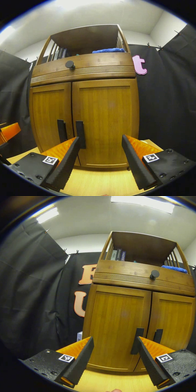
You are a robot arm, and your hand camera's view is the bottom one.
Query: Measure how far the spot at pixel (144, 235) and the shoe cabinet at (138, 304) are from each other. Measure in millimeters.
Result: 571
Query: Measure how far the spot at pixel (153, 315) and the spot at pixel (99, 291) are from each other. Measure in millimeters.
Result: 245
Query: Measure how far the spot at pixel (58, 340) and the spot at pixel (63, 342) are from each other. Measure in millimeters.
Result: 74
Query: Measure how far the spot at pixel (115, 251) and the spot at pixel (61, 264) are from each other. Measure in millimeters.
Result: 746
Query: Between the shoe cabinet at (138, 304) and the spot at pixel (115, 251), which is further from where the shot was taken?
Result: spot at pixel (115, 251)
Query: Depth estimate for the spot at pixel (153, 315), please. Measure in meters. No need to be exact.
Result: 0.29
